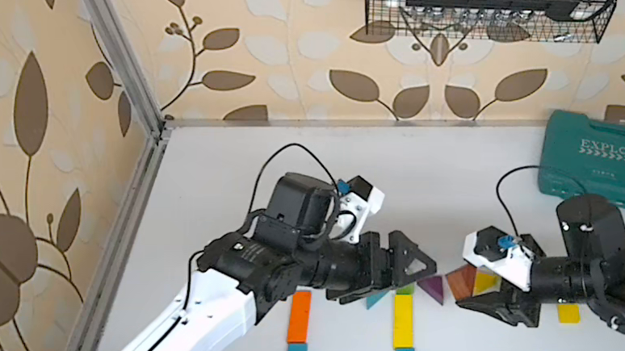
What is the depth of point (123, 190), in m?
1.184
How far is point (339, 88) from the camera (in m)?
1.204
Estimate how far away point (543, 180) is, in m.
1.099
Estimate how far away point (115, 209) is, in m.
1.158
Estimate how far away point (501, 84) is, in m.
1.193
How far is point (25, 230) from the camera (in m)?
0.872
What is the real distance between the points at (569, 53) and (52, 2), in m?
0.894
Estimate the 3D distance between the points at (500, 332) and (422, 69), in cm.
58.4
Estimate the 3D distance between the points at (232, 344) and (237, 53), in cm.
72.9
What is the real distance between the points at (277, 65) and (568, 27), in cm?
55.0
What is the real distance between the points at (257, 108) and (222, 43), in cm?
17.2
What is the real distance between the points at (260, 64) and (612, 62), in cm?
67.7
